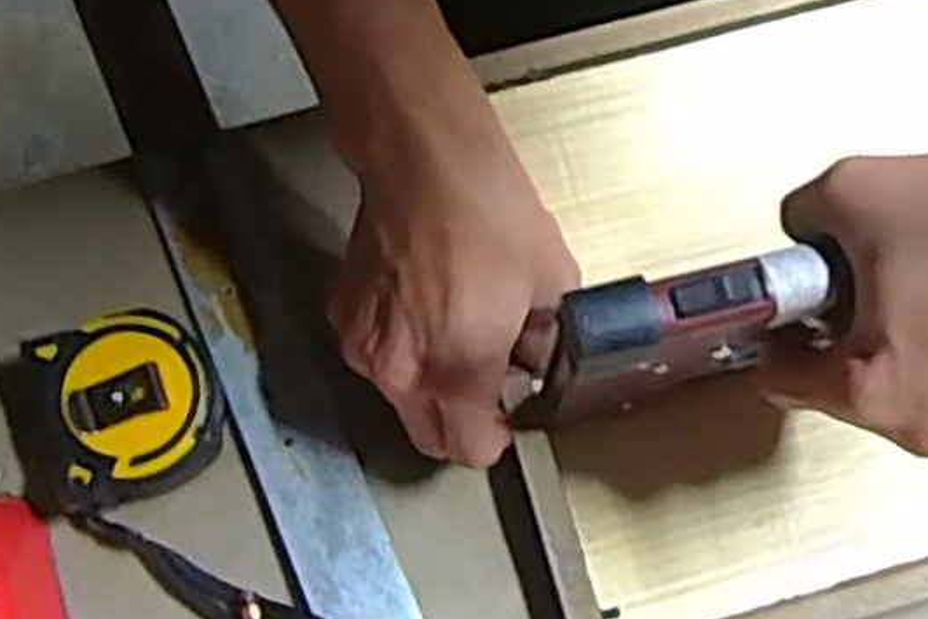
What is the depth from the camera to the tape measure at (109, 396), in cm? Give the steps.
Edge pixels: (36, 425), (217, 381)
Physical size across the line of sight ~ 7.1 cm
Size in pixels = sqrt((217 - 36)**2 + (425 - 381)**2) = 186 px
Focal length ~ 1130 px
Distance = focal length * physical size / size in pixels = 1130 * 7.1 / 186 = 43.1 cm
